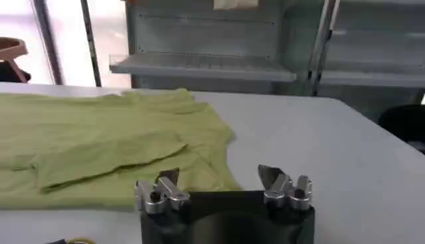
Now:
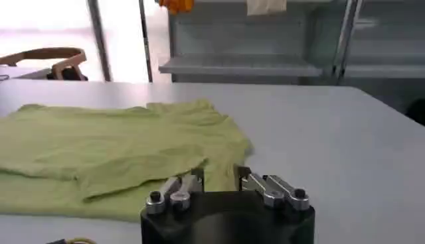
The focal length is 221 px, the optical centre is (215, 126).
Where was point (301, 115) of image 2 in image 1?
[272, 143]
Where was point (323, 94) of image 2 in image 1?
[301, 108]
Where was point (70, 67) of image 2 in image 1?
[2, 61]
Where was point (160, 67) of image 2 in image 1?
[113, 67]
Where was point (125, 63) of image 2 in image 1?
[78, 60]
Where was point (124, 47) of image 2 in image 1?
[76, 41]
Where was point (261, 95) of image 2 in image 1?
[221, 109]
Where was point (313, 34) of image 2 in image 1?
[287, 36]
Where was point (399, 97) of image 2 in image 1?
[371, 105]
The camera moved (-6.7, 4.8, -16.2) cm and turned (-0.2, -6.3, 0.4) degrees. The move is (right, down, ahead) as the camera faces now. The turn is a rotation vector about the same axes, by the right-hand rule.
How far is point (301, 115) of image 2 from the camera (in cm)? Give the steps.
Match in image 1: (272, 143)
Lens distortion: small
Corrected for the turn = (272, 143) rotated by (0.2, 6.3, -0.4) degrees = (299, 142)
Parallax in y = 142 − 115 = 27 px
Pixels from centre = 142 − 126 = 16 px
Depth = (focal length × move down − pixels from centre × move ahead) / parallax = (221 × 4.8 − 16 × (-16.2)) / 27 = (1060.8 − (-259.2)) / 27 = 1320 / 27 = 48.9 cm
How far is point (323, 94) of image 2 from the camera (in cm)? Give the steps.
Match in image 1: (301, 108)
Lens distortion: small
Corrected for the turn = (301, 108) rotated by (0.2, 6.3, -0.4) degrees = (330, 106)
Parallax in y = 106 − 94 = 12 px
Pixels from centre = 106 − 126 = -20 px
Depth = (focal length × move down − pixels from centre × move ahead) / parallax = (221 × 4.8 − (-20) × (-16.2)) / 12 = (1060.8 − 324) / 12 = 736.8 / 12 = 61.4 cm
